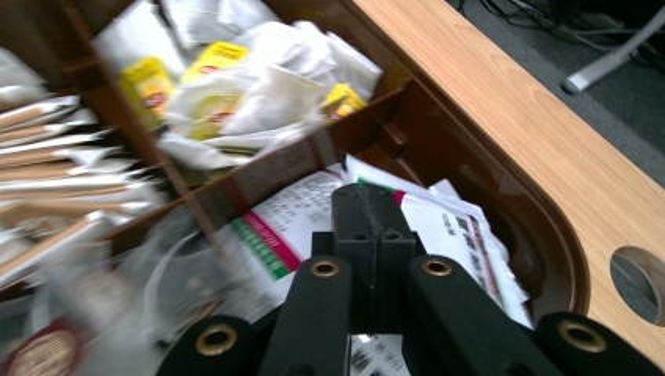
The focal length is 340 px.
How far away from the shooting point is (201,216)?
0.130 m

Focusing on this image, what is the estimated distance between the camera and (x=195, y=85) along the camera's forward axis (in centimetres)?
15.2

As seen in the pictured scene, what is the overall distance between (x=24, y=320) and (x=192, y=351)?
9.1cm

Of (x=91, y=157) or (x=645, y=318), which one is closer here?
(x=91, y=157)

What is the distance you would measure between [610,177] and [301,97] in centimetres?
24.0

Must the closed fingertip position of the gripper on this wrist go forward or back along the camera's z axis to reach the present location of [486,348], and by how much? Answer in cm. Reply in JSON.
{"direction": "back", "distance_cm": 6.2}

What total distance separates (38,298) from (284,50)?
0.475 feet

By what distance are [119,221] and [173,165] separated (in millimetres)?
39

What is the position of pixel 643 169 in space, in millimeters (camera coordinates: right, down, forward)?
(1115, -68, 1204)

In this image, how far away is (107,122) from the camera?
19.1 cm

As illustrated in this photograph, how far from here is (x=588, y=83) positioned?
1339mm

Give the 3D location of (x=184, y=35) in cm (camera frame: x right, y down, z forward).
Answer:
(-7.7, -8.1, 17.9)

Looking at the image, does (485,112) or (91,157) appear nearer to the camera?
(91,157)

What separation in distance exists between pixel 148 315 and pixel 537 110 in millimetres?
296

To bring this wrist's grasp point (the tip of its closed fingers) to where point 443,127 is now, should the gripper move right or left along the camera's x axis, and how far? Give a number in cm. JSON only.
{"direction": "right", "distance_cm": 4.9}

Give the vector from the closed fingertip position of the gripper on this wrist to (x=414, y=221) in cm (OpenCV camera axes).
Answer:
(2.3, 0.4, 1.8)

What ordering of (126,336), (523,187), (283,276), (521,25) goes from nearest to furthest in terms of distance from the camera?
(126,336) < (283,276) < (523,187) < (521,25)

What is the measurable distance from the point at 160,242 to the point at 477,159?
14.6cm

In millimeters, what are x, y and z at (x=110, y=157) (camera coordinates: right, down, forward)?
(-108, -16, 166)

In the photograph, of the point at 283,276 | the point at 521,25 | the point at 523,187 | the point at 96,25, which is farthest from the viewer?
the point at 521,25

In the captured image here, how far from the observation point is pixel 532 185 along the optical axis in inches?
6.00

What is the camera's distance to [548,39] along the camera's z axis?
1479 mm

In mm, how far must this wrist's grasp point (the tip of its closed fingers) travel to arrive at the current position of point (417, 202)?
42

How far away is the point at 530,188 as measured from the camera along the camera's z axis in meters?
0.153

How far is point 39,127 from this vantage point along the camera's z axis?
0.487 ft

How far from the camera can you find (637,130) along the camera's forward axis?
1293 millimetres

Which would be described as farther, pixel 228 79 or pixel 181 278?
pixel 228 79
